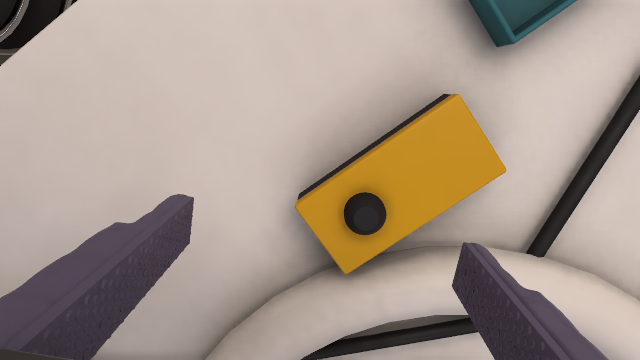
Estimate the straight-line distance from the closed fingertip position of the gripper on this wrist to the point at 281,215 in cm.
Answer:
12.6

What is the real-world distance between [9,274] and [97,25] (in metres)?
0.21

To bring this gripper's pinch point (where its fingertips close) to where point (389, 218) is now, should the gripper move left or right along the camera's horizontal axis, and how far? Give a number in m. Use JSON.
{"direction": "right", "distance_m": 0.044}

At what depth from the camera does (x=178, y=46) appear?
301 millimetres

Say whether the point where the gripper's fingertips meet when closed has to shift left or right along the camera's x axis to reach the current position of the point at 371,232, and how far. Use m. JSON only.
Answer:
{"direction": "right", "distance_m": 0.031}

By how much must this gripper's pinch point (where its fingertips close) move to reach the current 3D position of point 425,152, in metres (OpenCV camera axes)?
(0.066, -0.048, 0.072)

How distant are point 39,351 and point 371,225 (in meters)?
0.20

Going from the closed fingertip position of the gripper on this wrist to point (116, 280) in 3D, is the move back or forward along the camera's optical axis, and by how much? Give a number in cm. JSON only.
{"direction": "back", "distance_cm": 7.6}

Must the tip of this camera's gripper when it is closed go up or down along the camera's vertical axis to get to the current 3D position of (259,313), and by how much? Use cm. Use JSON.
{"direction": "down", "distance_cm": 7.2}

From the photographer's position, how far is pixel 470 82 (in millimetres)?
303

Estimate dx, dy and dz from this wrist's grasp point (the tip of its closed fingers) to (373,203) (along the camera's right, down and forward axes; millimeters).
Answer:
(32, -15, 70)

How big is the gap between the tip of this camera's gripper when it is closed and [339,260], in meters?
0.10

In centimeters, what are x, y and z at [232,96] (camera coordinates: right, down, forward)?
(-6.3, -6.0, 30.8)

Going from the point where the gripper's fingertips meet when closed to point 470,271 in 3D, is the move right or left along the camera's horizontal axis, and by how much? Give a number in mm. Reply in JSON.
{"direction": "right", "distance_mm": 64}

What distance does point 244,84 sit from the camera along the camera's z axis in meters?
0.31

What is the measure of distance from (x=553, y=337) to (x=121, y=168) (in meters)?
0.30

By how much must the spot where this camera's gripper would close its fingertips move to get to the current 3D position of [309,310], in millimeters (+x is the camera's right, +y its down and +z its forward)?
(-10, 64, 103)

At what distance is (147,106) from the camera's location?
1.019ft

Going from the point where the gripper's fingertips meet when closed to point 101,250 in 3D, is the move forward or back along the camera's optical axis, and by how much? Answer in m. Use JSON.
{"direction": "back", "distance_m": 0.072}

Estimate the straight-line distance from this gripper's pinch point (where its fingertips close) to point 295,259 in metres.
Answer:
0.14
